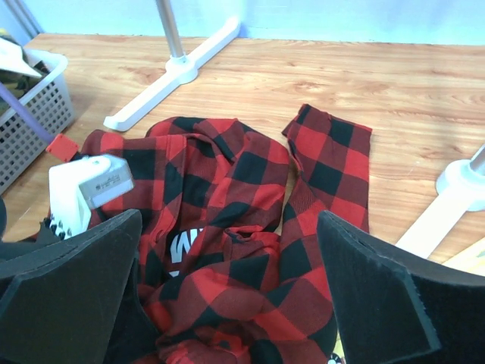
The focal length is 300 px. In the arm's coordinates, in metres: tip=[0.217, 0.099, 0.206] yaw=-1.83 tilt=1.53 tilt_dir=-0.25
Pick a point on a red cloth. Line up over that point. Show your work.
Red cloth: pixel (246, 299)
Spot straight below the gripper: (251, 294)
Error right in the picture ~ -0.004 m
Error up in the picture ~ -0.004 m
Picture right, in the arm's axes = (cos(yaw), sin(yaw)) = (cos(-1.83), sin(-1.83)) = (-0.256, -0.967)
Picture up, in the arm's axes = (-sin(yaw), cos(yaw)) = (0.967, -0.256)
Move = error right * picture right + error up * picture up = -0.004 * (-0.256, -0.967) + (-0.004) * (0.967, -0.256) = (-0.003, 0.005) m
New position = tip + move = (0.217, 0.099) + (-0.003, 0.005) = (0.214, 0.104) m
Distance to move = sqrt((-0.003)**2 + 0.005**2) = 0.006 m
Lined up already (within 0.02 m)? 0.006 < 0.02, so yes
